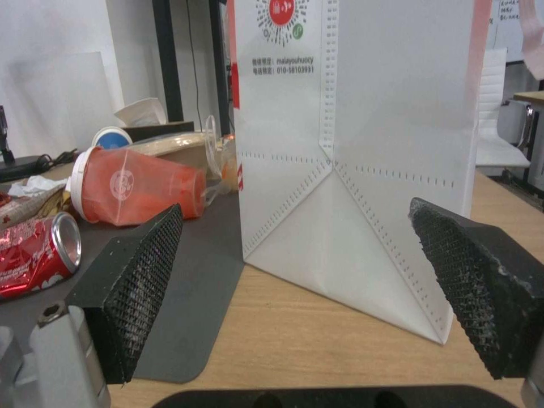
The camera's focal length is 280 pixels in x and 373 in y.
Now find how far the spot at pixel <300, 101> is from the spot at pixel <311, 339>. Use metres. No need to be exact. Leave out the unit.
0.14
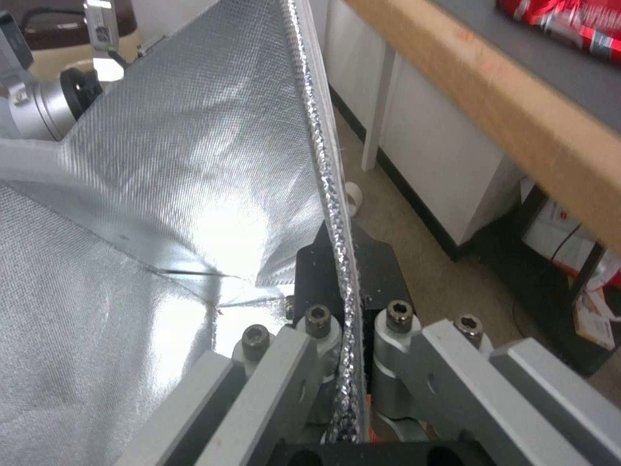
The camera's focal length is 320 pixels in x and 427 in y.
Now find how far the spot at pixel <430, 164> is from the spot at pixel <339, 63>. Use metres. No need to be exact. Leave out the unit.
0.59
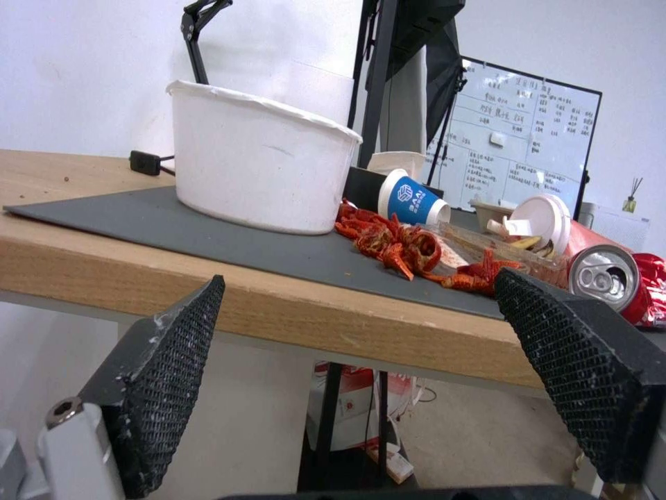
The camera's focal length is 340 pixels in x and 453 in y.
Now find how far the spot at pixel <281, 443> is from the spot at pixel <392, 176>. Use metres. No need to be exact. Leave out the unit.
0.68
